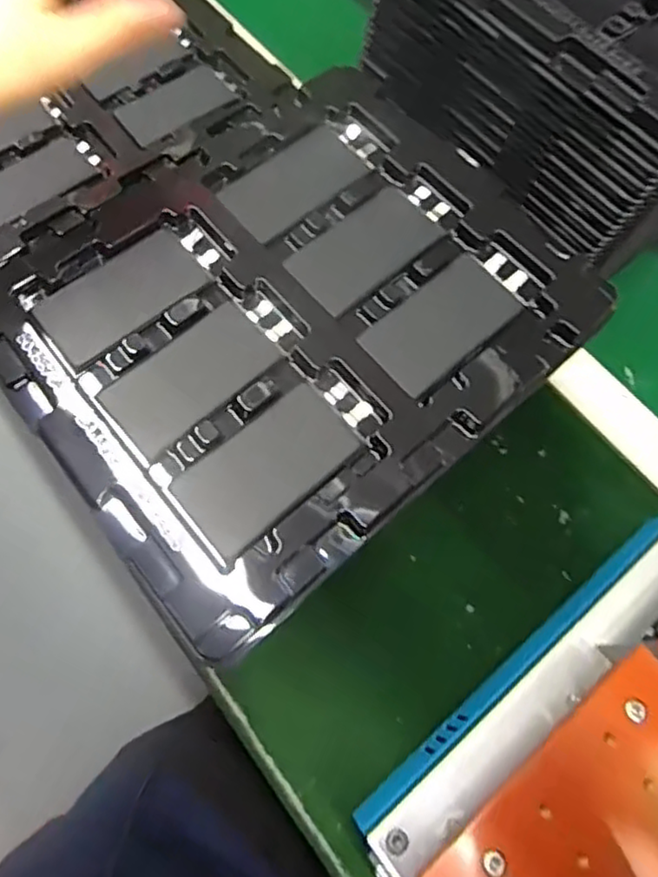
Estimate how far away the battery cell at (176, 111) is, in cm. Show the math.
Edge pixels: (126, 130), (224, 78)
Real size ≈ 8.3 cm
Size in the image = sqrt((224 - 126)^2 + (130 - 78)^2) = 111 px
Focal length ≈ 650 px
Depth = focal length * real size / size in the image = 650 * 8.3 / 111 = 48.6 cm
